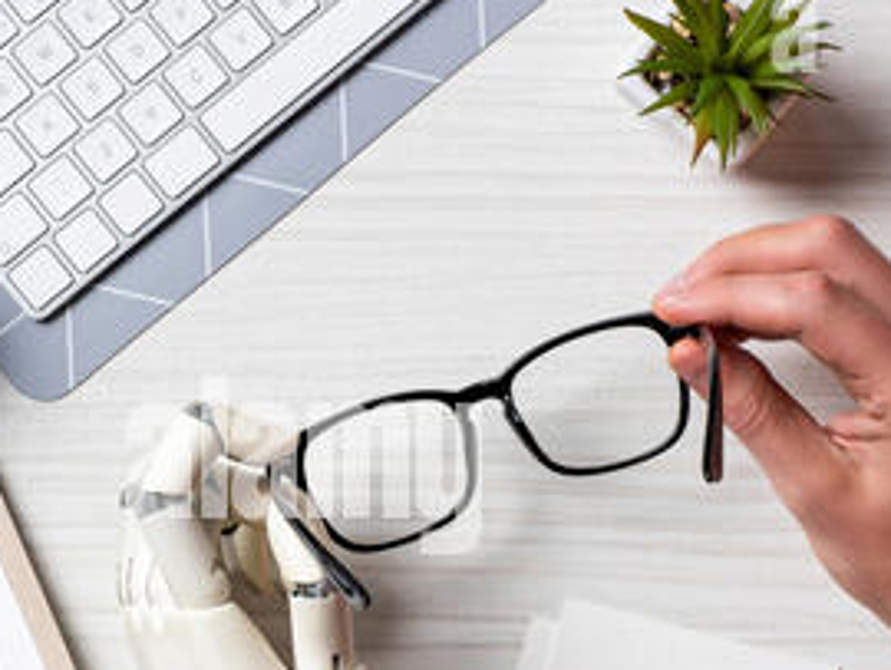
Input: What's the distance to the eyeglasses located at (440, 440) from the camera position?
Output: 647 millimetres.
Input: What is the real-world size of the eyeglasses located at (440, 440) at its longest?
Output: 143 millimetres.
